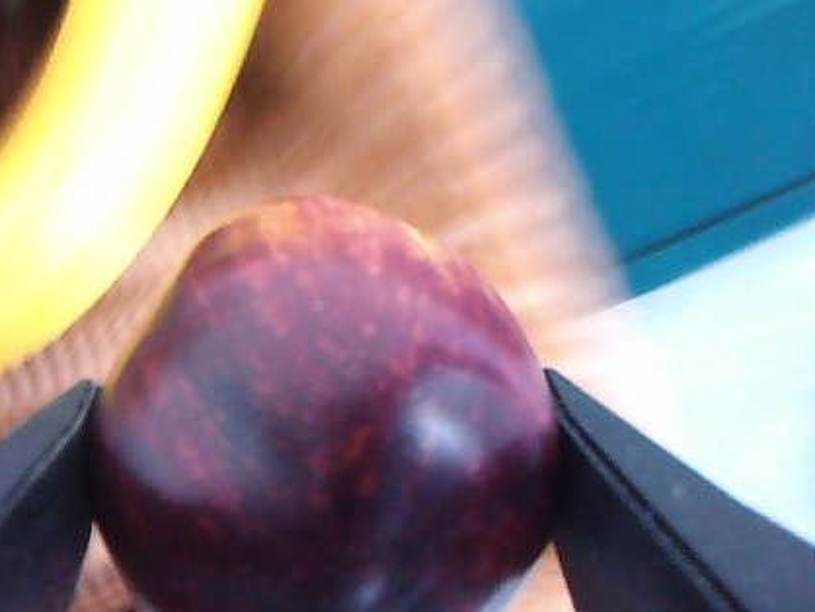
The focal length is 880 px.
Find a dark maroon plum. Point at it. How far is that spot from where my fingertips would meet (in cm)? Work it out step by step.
Where the fingertips would meet: pixel (329, 400), depth ≈ 12.3 cm
Dark maroon plum: pixel (328, 441), depth ≈ 9.2 cm
Ahead = object depth - fingertip depth = 9.2 - 12.3 = -3.1 cm
Right of the fingertips ≈ 0.0 cm
Down from the fingertips ≈ -0.3 cm
Distance = sqrt(ahead^2 + right^2 + down^2) = sqrt((-3.1)^2 + 0.0^2 + (-0.3)^2) = 3.1 cm
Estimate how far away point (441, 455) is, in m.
0.093
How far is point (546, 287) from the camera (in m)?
0.201
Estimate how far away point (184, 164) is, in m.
0.208
